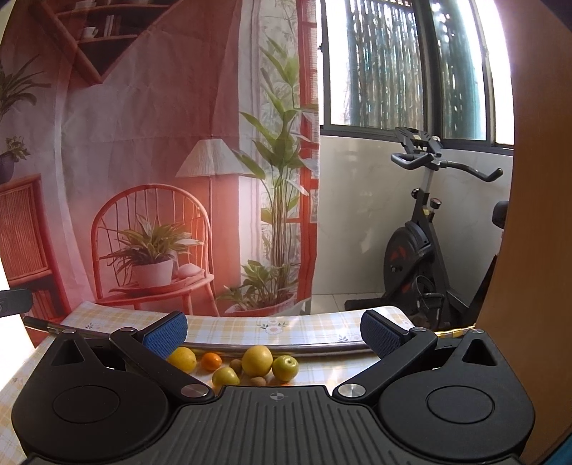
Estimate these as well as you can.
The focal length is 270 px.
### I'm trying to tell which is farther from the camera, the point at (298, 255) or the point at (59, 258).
point at (298, 255)

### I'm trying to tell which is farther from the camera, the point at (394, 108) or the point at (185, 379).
point at (394, 108)

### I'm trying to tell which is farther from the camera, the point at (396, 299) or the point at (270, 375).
point at (396, 299)

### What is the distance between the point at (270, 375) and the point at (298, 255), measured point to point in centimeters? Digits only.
72.4

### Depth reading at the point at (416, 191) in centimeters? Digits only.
112.5

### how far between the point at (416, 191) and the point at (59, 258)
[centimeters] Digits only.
144.9

